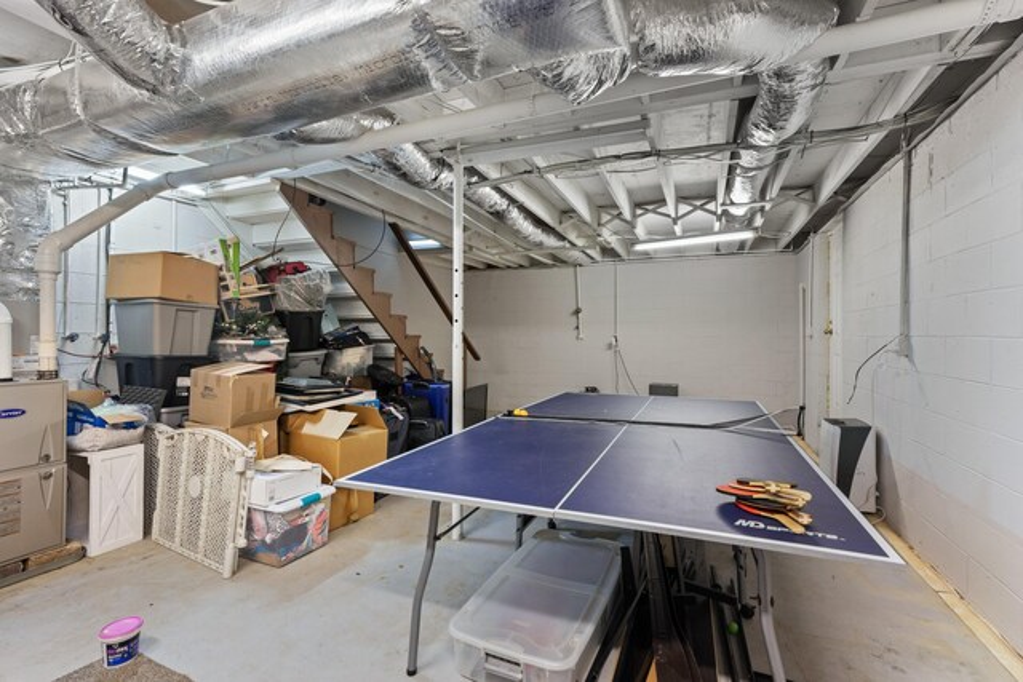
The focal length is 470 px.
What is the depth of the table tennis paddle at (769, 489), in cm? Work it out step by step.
Opposite edges: (727, 484), (811, 494)
Physical size ≈ 26.3 cm
Size in pixels = √((811 - 727)² + (494 - 484)²) = 85 px
Distance from the camera = focal length · physical size / size in pixels = 470 · 26.3 / 85 = 145.4 cm
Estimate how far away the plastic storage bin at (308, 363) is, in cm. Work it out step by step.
Opposite edges: (286, 363), (324, 363)
Physical size ≈ 31.4 cm
Size in pixels = 324 - 286 = 38 px
Distance from the camera = focal length · physical size / size in pixels = 470 · 31.4 / 38 = 388.4 cm
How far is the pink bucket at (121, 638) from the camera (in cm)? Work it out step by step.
Opposite edges: (121, 617), (121, 666)
Physical size ≈ 17.5 cm
Size in pixels = 666 - 617 = 49 px
Distance from the camera = focal length · physical size / size in pixels = 470 · 17.5 / 49 = 167.9 cm
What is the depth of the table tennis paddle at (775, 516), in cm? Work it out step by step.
Opposite edges: (736, 500), (806, 531)
Physical size ≈ 20.8 cm
Size in pixels = √((806 - 736)² + (531 - 500)²) = 77 px
Distance from the camera = focal length · physical size / size in pixels = 470 · 20.8 / 77 = 127.0 cm
